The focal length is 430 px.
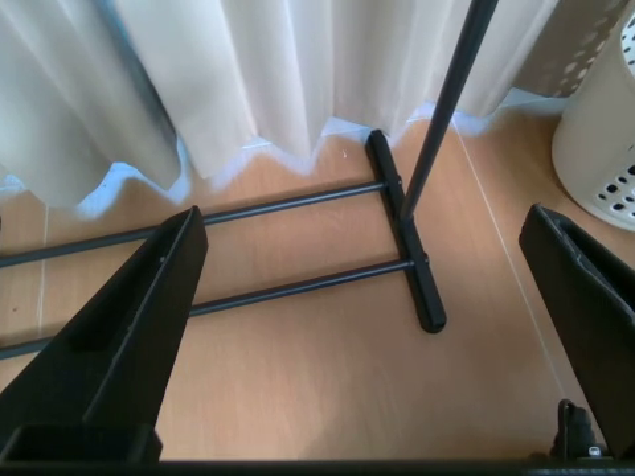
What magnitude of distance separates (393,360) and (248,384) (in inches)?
9.45

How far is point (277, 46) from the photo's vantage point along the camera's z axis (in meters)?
0.60

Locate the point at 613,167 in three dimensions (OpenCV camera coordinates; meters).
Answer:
(0.480, -0.115, 0.681)

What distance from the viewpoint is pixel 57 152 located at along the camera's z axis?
714 millimetres

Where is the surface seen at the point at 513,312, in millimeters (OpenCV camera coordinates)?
(341, 129, 739)

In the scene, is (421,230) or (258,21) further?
(421,230)

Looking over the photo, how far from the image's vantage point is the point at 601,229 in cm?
79.2

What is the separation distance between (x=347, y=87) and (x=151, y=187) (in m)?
0.42

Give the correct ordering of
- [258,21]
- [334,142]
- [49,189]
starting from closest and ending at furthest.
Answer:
[258,21] → [49,189] → [334,142]

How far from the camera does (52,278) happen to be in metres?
0.79

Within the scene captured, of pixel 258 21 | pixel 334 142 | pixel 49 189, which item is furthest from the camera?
pixel 334 142

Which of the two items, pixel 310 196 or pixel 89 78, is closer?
pixel 89 78

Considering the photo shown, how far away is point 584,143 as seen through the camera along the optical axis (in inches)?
28.80

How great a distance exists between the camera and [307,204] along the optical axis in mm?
824

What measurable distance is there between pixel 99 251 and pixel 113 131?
22.8 cm

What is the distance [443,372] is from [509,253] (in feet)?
0.83

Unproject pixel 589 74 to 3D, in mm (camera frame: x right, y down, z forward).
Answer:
(457, -275, 706)

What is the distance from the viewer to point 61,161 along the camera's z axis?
73.1 cm

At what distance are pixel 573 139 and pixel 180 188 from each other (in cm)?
73.8

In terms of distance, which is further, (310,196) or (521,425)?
(310,196)

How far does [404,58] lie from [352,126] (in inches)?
8.80

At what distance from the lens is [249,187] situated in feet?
2.81

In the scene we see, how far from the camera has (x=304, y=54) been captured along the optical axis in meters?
0.63
